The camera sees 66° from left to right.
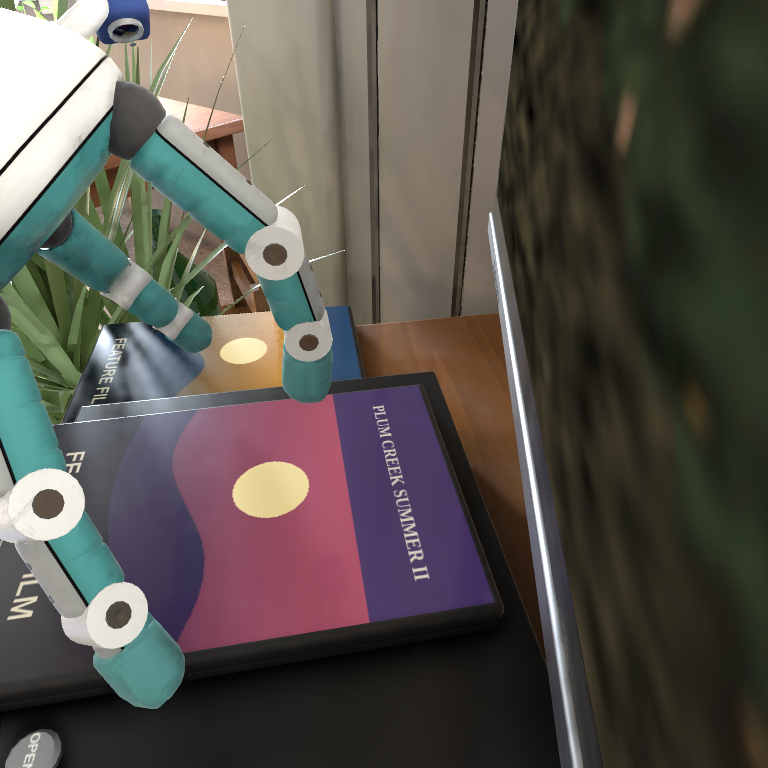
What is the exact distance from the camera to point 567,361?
0.475ft

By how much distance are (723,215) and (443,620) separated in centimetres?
17.3

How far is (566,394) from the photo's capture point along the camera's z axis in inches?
5.68

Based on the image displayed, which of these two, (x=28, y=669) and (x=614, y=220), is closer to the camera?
(x=614, y=220)

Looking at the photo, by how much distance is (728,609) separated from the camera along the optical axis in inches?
2.57

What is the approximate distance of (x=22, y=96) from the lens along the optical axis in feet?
0.416

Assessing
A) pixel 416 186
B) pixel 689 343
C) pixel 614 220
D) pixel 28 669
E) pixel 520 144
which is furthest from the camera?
pixel 416 186

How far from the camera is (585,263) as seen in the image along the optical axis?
0.132 m

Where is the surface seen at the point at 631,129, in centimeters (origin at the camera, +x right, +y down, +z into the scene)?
(4.4, -4.6, 10.5)

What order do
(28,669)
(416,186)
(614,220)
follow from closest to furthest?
(614,220) → (28,669) → (416,186)

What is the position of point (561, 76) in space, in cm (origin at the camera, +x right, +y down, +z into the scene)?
(5.1, -8.8, 16.8)

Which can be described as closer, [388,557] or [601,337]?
[601,337]

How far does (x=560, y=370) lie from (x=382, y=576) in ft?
0.367

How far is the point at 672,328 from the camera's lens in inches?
3.30

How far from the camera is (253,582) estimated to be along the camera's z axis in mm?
219

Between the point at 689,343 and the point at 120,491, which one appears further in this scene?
the point at 120,491

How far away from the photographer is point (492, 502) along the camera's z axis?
1.065 ft

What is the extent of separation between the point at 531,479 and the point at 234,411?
0.546 ft

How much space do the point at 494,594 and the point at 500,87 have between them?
1.227 feet

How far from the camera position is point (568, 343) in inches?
5.70

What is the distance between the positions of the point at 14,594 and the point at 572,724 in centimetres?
19.7

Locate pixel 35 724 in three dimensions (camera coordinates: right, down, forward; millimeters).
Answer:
(-115, 112, 194)

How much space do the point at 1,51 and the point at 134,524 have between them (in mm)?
173
